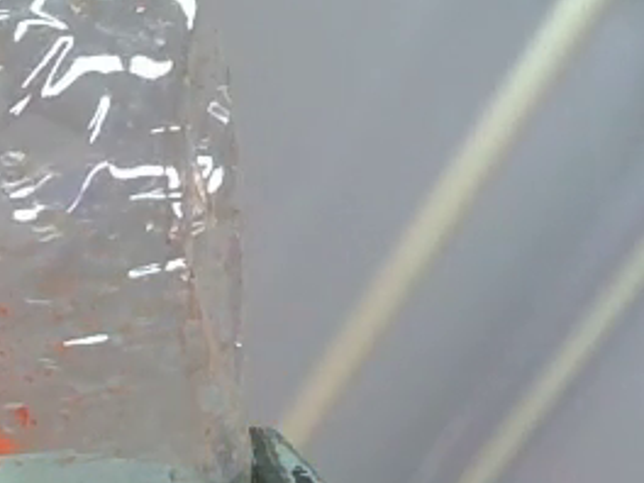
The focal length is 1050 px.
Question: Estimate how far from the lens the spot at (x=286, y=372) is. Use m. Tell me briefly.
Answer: In this image, the depth of the spot at (x=286, y=372) is roughly 0.960 metres.

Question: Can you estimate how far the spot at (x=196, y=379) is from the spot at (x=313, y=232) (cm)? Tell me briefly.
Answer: The spot at (x=313, y=232) and the spot at (x=196, y=379) sit about 78.5 centimetres from each other.

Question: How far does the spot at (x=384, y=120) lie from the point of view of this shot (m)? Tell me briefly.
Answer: In this image, the depth of the spot at (x=384, y=120) is roughly 0.877 metres.

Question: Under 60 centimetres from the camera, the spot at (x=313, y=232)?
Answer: no

